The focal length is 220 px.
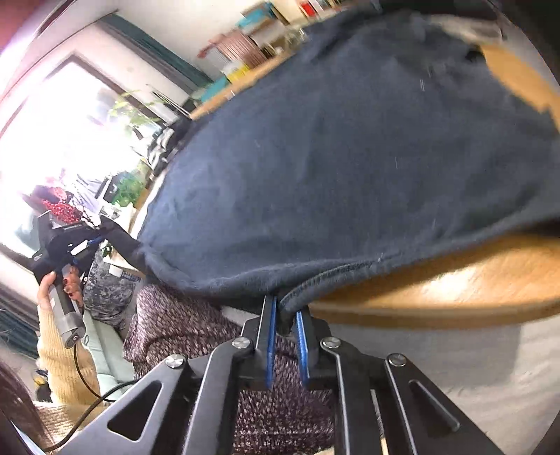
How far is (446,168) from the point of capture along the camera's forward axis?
10.5 centimetres

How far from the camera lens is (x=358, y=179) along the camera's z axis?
14.2 cm

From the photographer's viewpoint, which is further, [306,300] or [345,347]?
[306,300]

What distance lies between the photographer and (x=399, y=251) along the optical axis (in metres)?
0.108

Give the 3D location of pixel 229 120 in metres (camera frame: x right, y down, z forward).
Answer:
(-0.100, -0.242, 0.360)

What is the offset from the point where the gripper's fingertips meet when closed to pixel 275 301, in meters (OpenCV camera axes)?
(-0.004, -0.005, -0.014)

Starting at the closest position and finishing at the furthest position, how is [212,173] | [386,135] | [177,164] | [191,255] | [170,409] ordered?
1. [170,409]
2. [386,135]
3. [191,255]
4. [212,173]
5. [177,164]

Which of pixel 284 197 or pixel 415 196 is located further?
pixel 284 197

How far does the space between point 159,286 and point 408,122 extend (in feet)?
1.163

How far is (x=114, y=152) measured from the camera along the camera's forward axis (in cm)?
192.9

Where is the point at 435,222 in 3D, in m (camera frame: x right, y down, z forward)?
(0.089, -0.013, 0.101)

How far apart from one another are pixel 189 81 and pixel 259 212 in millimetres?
3282

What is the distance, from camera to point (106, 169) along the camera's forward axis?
205.9 cm

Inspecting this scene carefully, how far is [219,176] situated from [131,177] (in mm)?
559

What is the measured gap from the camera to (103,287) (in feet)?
3.834

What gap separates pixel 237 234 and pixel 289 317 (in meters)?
0.104

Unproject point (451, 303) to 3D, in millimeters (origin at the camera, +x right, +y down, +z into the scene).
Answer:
(89, 31, 83)

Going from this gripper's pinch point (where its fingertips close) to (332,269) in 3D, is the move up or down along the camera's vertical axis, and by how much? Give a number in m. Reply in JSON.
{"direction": "up", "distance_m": 0.023}

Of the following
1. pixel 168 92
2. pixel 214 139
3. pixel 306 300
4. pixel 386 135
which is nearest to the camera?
pixel 306 300

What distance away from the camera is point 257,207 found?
19.2 cm

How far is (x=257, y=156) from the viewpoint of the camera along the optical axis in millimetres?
233

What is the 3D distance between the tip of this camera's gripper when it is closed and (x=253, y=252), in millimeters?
57

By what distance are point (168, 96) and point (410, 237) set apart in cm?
320.0

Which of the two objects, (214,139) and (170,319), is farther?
(214,139)

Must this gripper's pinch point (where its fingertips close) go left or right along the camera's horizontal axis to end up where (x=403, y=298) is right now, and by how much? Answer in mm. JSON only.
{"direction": "right", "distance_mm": 66}

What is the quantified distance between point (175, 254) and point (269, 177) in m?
0.153

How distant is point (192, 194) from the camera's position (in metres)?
0.296
